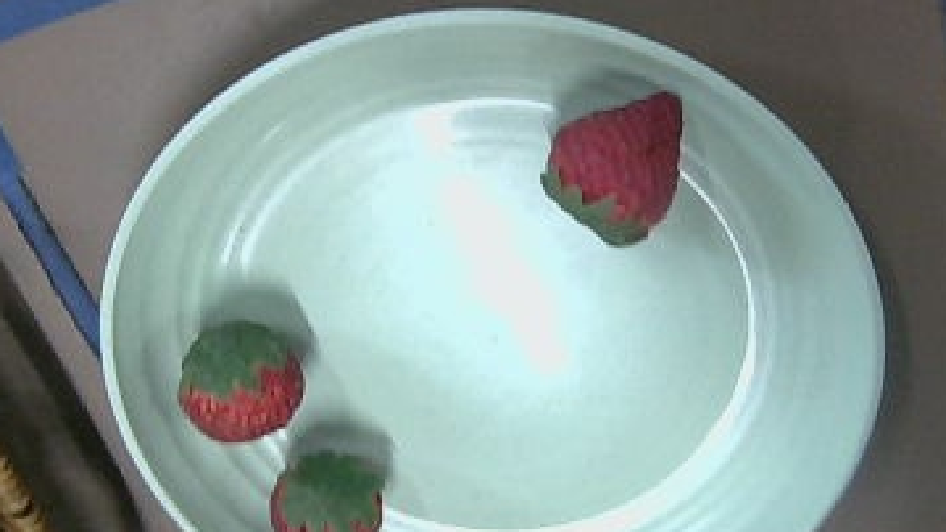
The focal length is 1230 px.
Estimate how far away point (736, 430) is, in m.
0.334
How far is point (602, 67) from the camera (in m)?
0.277
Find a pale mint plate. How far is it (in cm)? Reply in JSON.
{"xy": [815, 372], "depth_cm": 31.7}
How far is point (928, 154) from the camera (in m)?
0.304
